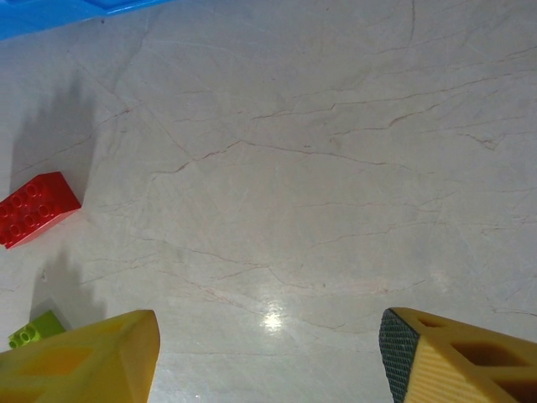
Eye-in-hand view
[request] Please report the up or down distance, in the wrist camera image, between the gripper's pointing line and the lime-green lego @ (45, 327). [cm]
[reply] 13.6 down
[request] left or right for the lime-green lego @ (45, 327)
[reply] left
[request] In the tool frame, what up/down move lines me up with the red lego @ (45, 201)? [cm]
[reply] 2.8 down
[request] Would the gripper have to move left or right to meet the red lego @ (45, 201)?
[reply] left
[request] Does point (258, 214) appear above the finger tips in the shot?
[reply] yes
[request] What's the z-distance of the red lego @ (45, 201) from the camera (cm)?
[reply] 23.1
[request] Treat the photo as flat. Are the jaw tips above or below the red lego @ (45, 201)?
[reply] below
